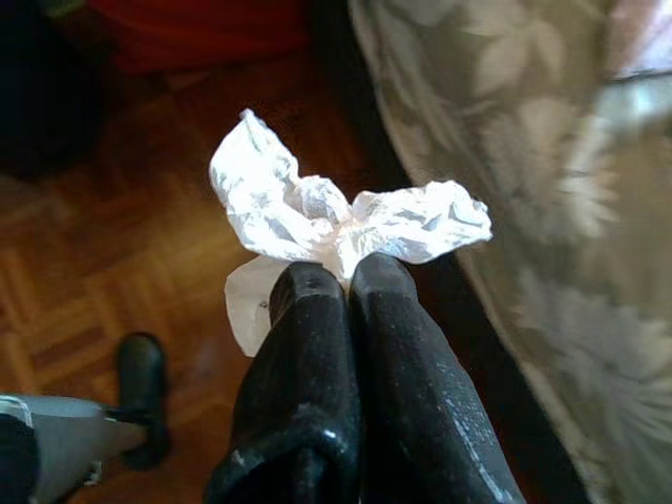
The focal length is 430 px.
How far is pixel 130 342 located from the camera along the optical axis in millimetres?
665

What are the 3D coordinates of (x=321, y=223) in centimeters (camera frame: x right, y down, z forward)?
(-0.3, -0.6, 10.5)

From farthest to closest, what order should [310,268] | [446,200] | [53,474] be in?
[53,474], [446,200], [310,268]

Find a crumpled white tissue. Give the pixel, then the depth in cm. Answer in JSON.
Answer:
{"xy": [336, 215], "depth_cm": 10.7}

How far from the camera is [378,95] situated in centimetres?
42.6

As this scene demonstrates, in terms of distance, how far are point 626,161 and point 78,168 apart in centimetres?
79.4

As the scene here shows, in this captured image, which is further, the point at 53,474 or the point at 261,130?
the point at 53,474

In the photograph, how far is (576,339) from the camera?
13.27 inches

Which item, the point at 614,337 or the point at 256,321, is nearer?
the point at 256,321

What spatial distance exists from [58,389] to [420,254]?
76.6 centimetres

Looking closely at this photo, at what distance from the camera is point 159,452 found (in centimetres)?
64.8

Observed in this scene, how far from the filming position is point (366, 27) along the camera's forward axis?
0.379 m

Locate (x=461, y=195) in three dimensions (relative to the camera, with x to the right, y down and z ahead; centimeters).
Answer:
(3.4, -1.4, 11.3)

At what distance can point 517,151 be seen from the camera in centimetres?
29.3

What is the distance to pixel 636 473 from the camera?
35.6cm

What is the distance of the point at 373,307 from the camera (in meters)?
0.070

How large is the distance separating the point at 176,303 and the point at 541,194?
22.47 inches

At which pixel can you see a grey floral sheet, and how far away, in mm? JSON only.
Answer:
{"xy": [525, 210], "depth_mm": 310}

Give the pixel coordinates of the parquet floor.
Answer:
(127, 253)

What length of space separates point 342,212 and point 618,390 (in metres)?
0.327
